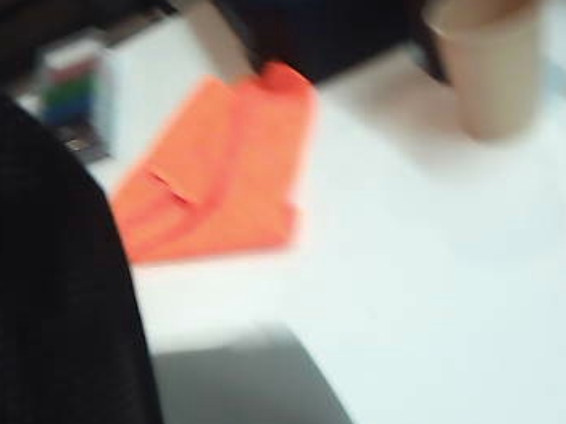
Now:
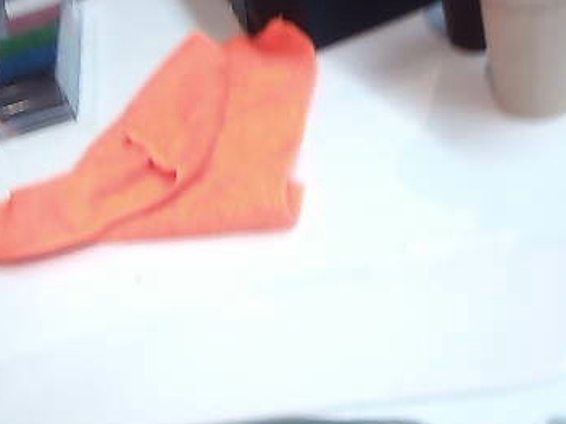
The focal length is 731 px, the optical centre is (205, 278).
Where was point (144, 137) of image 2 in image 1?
[167, 172]
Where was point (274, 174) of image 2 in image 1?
[275, 201]
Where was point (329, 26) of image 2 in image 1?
[324, 66]
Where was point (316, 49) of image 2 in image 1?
[314, 86]
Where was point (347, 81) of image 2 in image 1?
[341, 114]
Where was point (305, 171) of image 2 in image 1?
[301, 197]
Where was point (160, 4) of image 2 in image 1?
[183, 49]
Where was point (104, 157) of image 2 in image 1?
[133, 191]
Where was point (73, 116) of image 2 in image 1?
[107, 155]
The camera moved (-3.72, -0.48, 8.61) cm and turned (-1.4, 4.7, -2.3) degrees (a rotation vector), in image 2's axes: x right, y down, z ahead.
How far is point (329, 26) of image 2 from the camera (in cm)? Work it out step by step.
Same point in image 1: (324, 66)
Lens distortion: small
Corrected for the turn = (324, 66) rotated by (1.4, -4.7, 2.3) degrees = (272, 53)
Shift in x = 272 - 329 = -57 px
Pixels from centre = 272 - 205 = 67 px
Depth = (focal length × move right - pixels from centre × move ahead) / shift = (731 × (-3.72) - 67 × 8.61) / (-57) = (-2719.32 - 576.87) / (-57) = -3296.19 / (-57) = 57.8 cm
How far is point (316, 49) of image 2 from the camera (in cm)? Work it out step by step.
Same point in image 1: (314, 86)
Lens distortion: small
Corrected for the turn = (314, 86) rotated by (1.4, -4.7, 2.3) degrees = (262, 72)
Shift in x = 262 - 316 = -54 px
Pixels from centre = 262 - 205 = 57 px
Depth = (focal length × move right - pixels from centre × move ahead) / shift = (731 × (-3.72) - 57 × 8.61) / (-54) = (-2719.32 - 490.77) / (-54) = -3210.09 / (-54) = 59.4 cm
